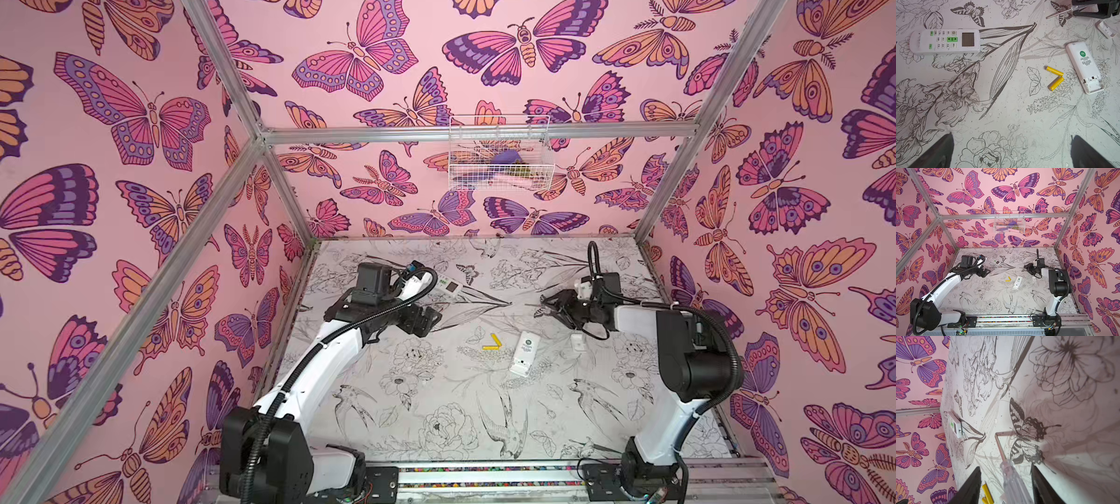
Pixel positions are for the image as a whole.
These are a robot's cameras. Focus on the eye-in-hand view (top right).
**Should the end effector go left or right so it's aligned with the white remote control near (1085, 67)? Return JSON.**
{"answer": "right"}

**how far till the fingertips are even with the white remote control near (1085, 67)
Answer in millimetres. Return JSON.**
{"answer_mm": 223}

